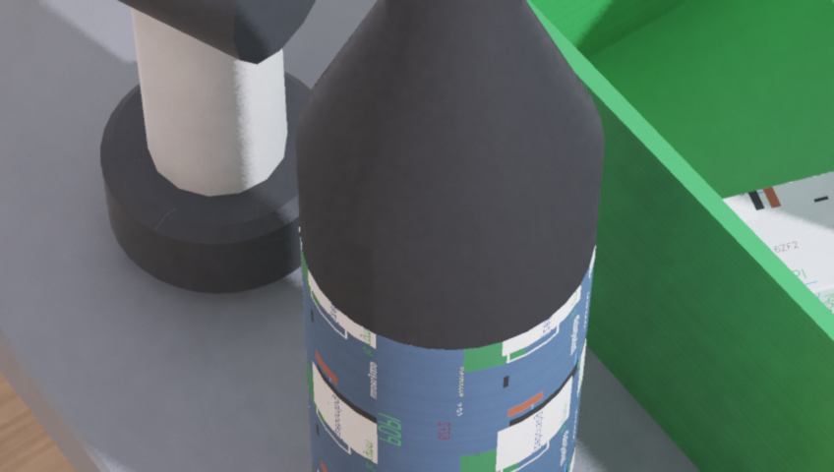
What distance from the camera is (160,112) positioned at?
822 millimetres

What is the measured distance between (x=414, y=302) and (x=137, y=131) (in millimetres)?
224

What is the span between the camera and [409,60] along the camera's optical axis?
62.2 centimetres

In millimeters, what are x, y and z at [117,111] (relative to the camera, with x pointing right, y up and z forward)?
(-95, 40, 868)

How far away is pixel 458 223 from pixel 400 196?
1.5 cm

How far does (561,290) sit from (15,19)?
32.2 cm

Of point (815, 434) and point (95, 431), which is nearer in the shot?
point (815, 434)

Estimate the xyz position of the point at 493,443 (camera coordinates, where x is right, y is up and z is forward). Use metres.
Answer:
(0.020, -0.055, 0.717)

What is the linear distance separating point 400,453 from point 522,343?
0.06 metres

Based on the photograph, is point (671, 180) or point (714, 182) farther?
point (714, 182)

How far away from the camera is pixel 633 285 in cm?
80.4

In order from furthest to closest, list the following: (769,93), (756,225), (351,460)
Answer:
(769,93) > (756,225) > (351,460)

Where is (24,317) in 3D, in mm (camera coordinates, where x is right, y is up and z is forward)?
(-124, -26, 862)

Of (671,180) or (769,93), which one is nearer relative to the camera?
(671,180)

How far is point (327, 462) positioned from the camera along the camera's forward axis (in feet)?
2.48

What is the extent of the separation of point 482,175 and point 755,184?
27.2 centimetres

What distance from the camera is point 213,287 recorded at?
860mm

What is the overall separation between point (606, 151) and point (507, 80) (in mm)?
153

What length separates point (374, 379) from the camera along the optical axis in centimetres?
69.6

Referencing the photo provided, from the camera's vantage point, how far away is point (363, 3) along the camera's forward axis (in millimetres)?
938

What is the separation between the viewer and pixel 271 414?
841mm

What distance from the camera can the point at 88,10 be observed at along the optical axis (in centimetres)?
93.6

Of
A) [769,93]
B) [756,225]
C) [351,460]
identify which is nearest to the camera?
[351,460]
